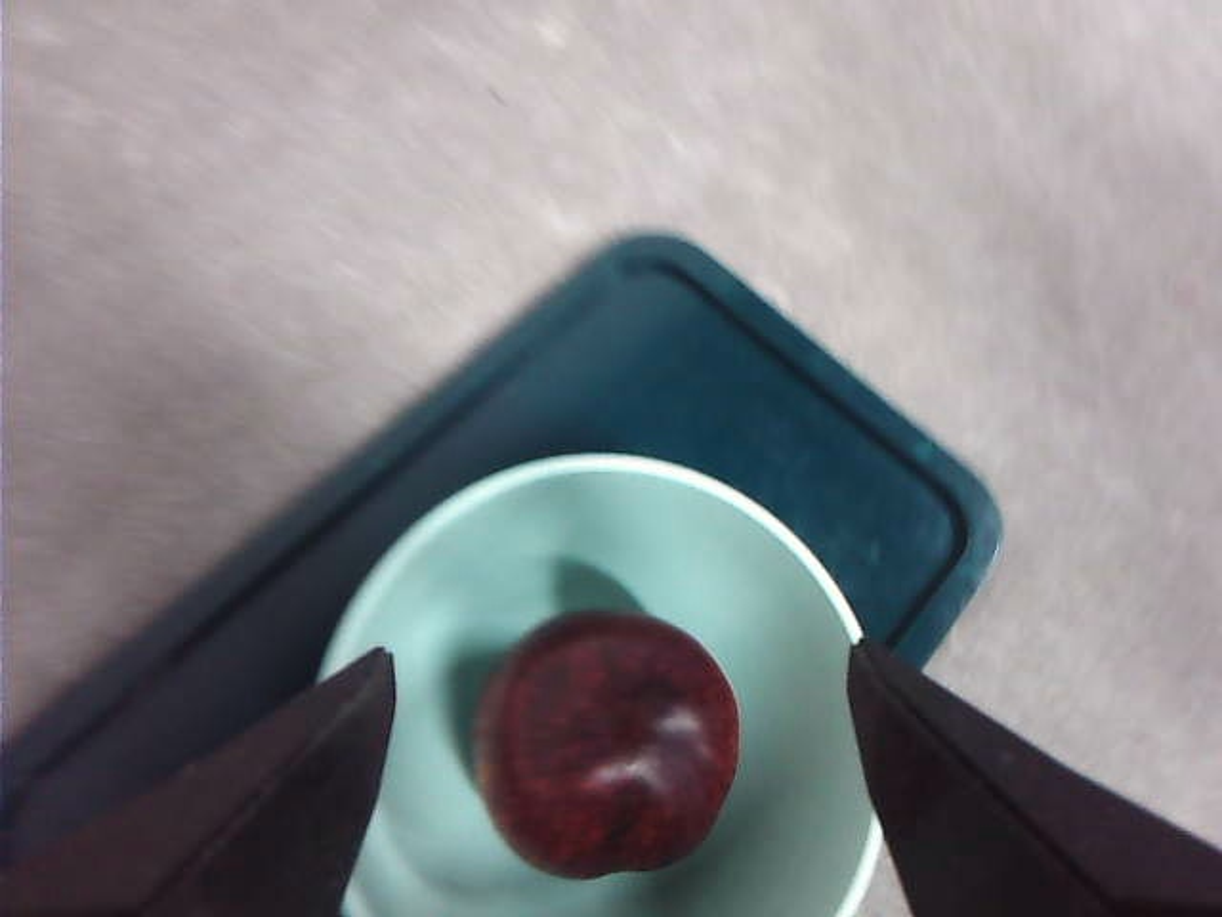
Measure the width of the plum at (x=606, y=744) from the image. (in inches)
2.3 inches
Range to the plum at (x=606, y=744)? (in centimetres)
18.5 centimetres
